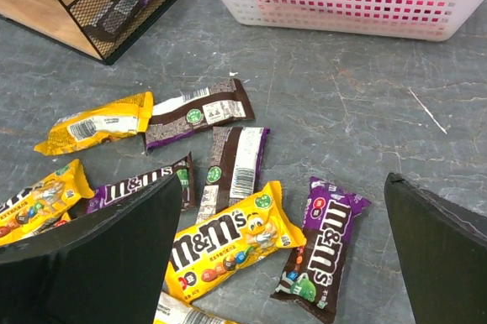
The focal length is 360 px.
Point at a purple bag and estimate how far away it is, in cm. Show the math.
Position in the image: (324, 247)
Endpoints: (303, 306), (342, 190)
Size in the image = √((342 − 303)² + (306 − 190)²) = 122 px
Actual size ≈ 10.2 cm
Depth = focal length × actual size ÷ size in the image = 360 × 10.2 ÷ 122 = 30.1 cm
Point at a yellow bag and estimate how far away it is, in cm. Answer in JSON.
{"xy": [230, 244], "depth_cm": 31.2}
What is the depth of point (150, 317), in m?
0.12
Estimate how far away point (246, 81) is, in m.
0.44
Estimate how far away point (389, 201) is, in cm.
14.4
